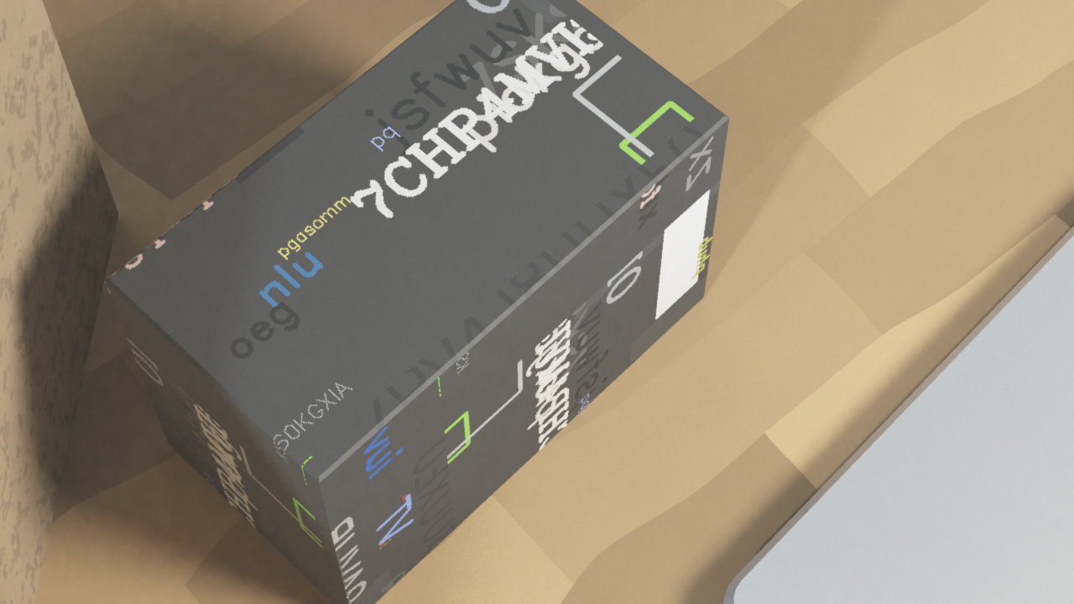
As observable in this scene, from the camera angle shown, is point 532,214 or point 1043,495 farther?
point 1043,495

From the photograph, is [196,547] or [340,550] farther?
[196,547]

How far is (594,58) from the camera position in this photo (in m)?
0.430

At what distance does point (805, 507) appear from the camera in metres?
0.453

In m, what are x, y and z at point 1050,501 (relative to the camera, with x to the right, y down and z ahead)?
(0.118, 0.046, 0.452)

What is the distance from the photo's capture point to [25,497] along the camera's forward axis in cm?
44.1

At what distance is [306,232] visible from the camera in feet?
1.339

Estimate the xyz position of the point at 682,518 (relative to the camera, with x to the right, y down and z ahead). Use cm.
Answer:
(3.4, 5.1, 46.3)

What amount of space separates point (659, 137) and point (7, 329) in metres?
0.145

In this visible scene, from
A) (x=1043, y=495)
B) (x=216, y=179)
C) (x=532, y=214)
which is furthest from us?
(x=216, y=179)

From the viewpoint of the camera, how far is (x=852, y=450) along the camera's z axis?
0.471m

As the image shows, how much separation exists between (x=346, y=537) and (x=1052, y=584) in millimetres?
159

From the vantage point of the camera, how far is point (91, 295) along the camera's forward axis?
1.589 feet

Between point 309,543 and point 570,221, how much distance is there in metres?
0.091

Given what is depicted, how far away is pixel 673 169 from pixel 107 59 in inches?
7.34

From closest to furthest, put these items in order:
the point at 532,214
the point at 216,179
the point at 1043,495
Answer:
the point at 532,214 < the point at 1043,495 < the point at 216,179

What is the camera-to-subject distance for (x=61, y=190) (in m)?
0.452

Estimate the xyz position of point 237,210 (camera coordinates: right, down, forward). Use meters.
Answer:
(-0.063, -0.019, 0.411)

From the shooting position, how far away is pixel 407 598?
0.453 meters

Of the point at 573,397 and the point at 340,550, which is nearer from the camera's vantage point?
the point at 340,550

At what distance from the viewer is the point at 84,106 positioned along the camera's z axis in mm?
521

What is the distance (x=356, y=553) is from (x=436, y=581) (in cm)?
3.9

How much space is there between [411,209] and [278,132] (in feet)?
0.384
